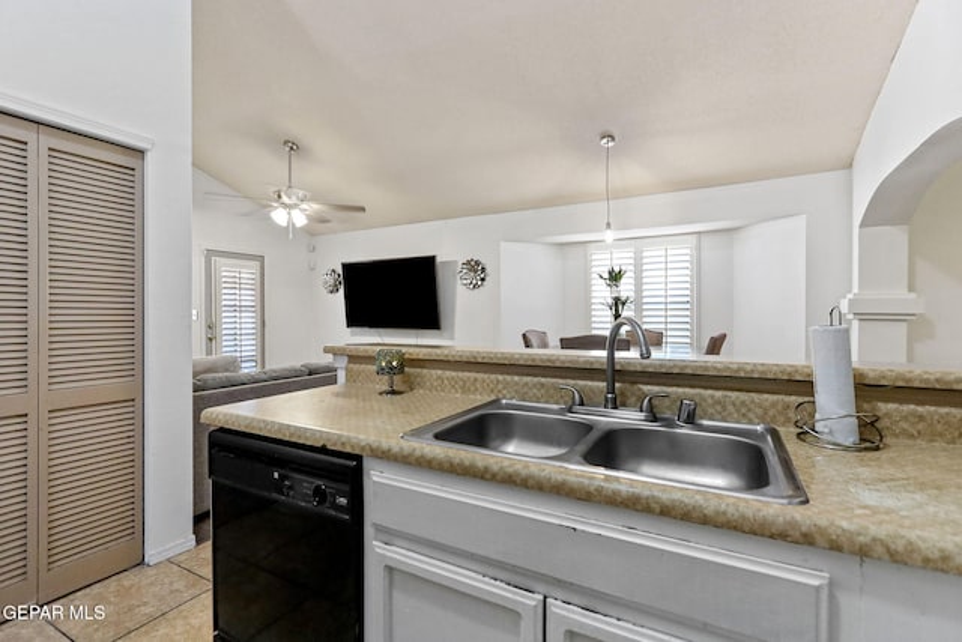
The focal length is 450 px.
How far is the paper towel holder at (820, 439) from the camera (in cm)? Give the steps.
Endpoints: (793, 418), (884, 439)
Real size: about 22.5 cm
Size in pixels = sqrt((884 - 793)^2 + (439 - 418)^2) = 93 px
Distance from the camera = focal length * real size / size in pixels = 450 * 22.5 / 93 = 108.9 cm
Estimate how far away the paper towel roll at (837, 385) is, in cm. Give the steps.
Endpoints: (827, 325), (838, 444)
Real size: about 27.4 cm
Size in pixels = sqrt((838 - 827)^2 + (444 - 325)^2) = 120 px
Distance from the camera = focal length * real size / size in pixels = 450 * 27.4 / 120 = 102.8 cm
